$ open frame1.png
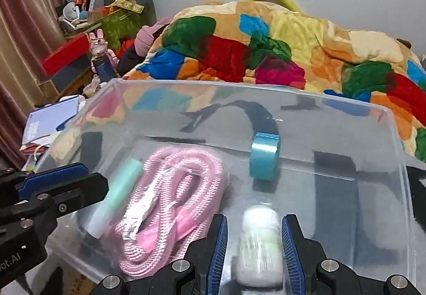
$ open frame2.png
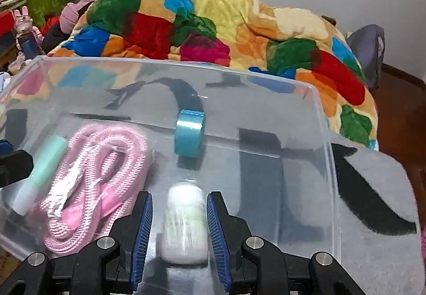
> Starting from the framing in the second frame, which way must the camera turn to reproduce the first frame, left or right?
left
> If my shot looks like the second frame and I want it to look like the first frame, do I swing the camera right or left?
left
